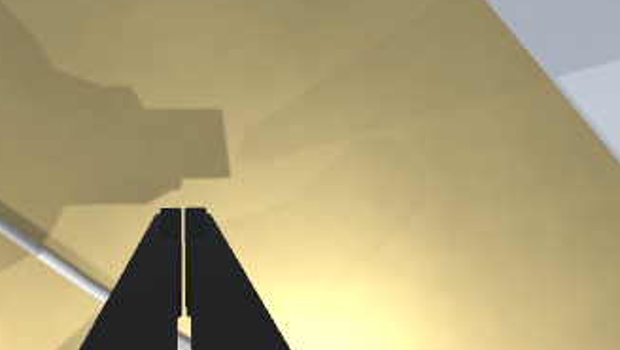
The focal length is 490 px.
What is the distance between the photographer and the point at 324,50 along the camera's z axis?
0.179m

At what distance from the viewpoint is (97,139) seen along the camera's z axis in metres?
0.157

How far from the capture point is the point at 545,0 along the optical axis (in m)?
0.204

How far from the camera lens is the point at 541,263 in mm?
199

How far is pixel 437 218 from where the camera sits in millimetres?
189

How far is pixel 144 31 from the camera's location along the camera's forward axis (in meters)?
0.162

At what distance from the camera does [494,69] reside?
19.6 centimetres

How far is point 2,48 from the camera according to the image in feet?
0.489

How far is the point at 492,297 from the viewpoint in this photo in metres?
0.193
